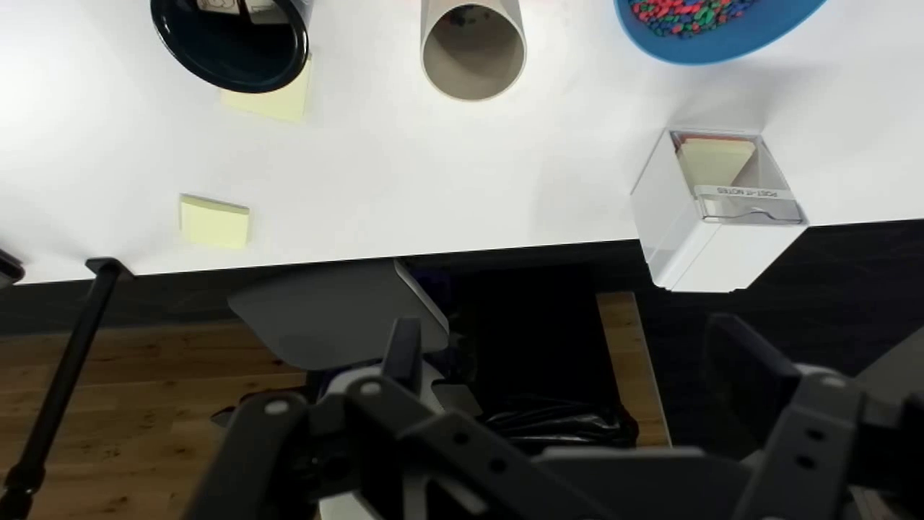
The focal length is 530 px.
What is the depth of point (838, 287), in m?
2.23
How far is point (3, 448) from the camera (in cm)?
229.2
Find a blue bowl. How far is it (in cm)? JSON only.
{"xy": [742, 33], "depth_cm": 43.1}
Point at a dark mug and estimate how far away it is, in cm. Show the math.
Pixel: (235, 40)
Edge pixels: (166, 46), (308, 46)
Apparent size = 308 - 166 = 142 px
Real size ≈ 10.5 cm
Depth = focal length · real size / apparent size = 530 · 10.5 / 142 = 39.2 cm
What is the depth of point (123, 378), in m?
2.46
